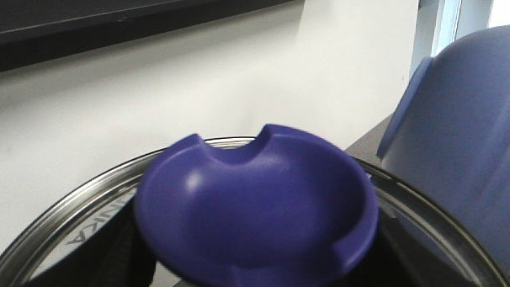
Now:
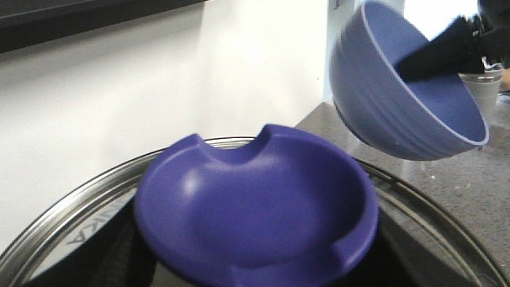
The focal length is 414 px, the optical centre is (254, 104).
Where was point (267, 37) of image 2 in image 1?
[358, 34]
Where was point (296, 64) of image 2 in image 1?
[383, 63]
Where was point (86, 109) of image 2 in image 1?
[202, 92]
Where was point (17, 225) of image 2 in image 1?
hidden
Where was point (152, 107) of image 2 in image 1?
[254, 95]
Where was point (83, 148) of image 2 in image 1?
[197, 127]
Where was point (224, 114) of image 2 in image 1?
[314, 107]
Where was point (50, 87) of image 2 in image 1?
[177, 70]
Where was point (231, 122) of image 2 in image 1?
[319, 115]
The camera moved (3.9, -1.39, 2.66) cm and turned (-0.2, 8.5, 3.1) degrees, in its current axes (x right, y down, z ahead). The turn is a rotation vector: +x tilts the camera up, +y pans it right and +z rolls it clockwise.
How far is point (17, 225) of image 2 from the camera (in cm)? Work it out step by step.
Same point in image 1: hidden, so can't triangulate
Estimated depth ≈ 35.0 cm
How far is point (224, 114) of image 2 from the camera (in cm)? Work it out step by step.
Same point in image 1: (314, 107)
Lens distortion: small
With the camera's turn undone = (314, 107) rotated by (0.2, -8.5, -3.1) degrees = (252, 104)
Shift in x = 252 − 224 = 28 px
Pixels from centre = 252 − 254 = -2 px
Depth = (focal length × move right − pixels from centre × move ahead) ÷ shift = (414 × 3.9 − (-2) × 2.66) ÷ 28 = (1614.6 − (-5.32)) ÷ 28 = 1619.92 ÷ 28 = 57.9 cm
